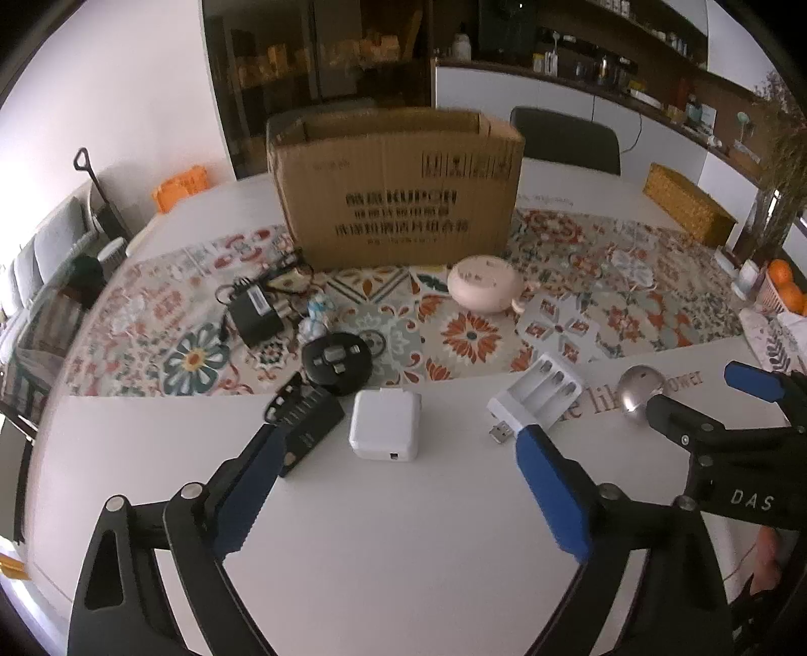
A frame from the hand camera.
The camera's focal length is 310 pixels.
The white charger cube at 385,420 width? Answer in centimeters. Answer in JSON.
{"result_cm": 4.3}
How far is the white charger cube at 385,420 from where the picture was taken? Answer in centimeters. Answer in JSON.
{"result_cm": 19.6}
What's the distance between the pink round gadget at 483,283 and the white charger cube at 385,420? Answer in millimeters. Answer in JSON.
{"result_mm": 150}
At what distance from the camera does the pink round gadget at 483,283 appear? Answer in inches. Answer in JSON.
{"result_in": 10.4}
